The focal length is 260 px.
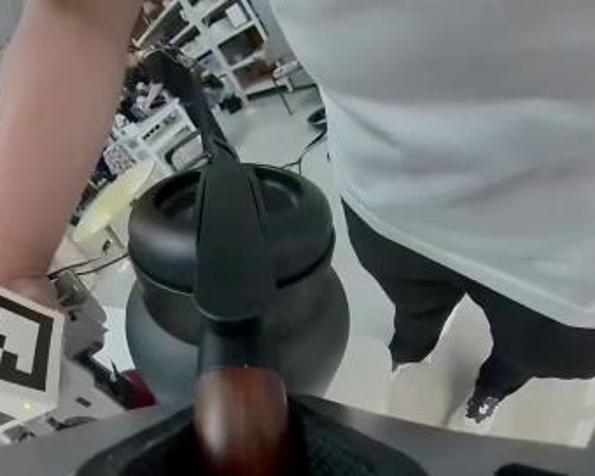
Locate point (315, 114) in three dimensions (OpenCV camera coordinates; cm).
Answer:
(19.1, -111.9, 234.6)

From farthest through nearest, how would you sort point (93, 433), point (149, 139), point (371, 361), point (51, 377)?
point (149, 139) → point (371, 361) → point (51, 377) → point (93, 433)

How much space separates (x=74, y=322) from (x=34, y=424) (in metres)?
0.079

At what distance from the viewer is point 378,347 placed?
0.248m

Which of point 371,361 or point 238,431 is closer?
point 238,431

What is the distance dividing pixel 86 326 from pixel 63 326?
0.82 inches

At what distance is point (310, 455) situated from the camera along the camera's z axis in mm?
70

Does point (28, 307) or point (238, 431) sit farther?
point (28, 307)

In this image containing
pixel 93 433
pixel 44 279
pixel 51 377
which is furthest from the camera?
pixel 44 279

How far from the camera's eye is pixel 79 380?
0.109m

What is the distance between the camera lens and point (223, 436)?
60 mm

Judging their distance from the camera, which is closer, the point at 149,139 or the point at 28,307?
the point at 28,307

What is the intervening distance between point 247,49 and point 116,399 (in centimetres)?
424.1

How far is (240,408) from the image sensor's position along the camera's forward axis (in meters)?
0.064

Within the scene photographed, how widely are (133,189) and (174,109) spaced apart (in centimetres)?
167.7

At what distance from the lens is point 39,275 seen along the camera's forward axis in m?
0.141

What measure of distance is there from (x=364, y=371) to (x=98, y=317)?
0.252 meters

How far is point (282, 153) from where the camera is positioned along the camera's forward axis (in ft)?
7.587

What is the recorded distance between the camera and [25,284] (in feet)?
0.404

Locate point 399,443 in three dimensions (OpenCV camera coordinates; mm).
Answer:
(35, 62, 68)

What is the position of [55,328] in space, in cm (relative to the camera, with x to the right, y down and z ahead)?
(-13.7, 5.0, 10.5)

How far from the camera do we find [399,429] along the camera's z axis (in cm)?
7.1

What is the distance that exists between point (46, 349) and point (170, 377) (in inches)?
2.91
